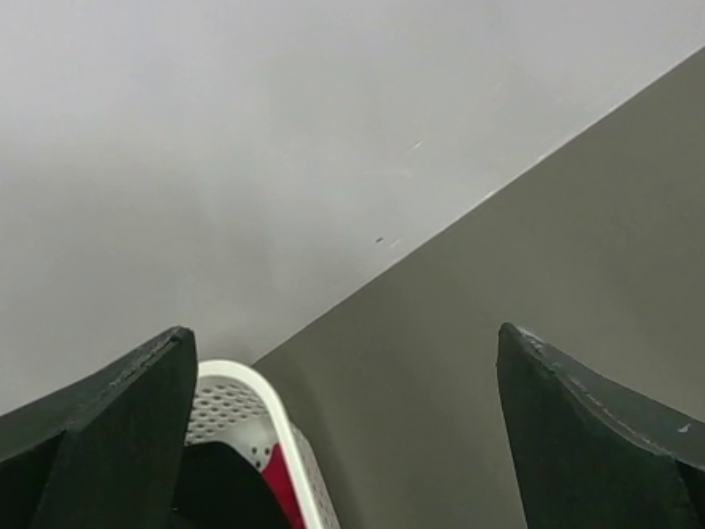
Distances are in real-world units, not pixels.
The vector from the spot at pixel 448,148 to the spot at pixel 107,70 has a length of nine inches.
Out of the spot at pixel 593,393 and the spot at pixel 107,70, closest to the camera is the spot at pixel 593,393.
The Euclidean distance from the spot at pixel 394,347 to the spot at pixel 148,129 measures ten inches.
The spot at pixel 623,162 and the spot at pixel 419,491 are eleven inches apart.
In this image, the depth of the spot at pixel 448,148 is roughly seventeen inches.
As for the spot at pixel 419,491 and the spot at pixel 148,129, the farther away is the spot at pixel 419,491.
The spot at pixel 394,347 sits nineteen inches from the camera.
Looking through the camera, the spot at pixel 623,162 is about eighteen inches away.
